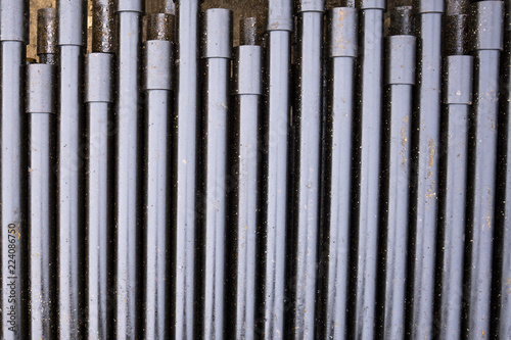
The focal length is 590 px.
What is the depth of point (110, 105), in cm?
91.2
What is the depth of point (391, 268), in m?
0.89
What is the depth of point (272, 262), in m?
0.90
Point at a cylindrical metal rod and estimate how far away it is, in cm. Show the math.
Location: (338, 173)
Edge pixels: (332, 338), (344, 7)
Span in the image = sqrt((344 - 332)^2 + (338 - 7)^2) = 331 px
Real span ≈ 50.0 cm
Distance = focal length * real span / span in the image = 590 * 50.0 / 331 = 89.1 cm
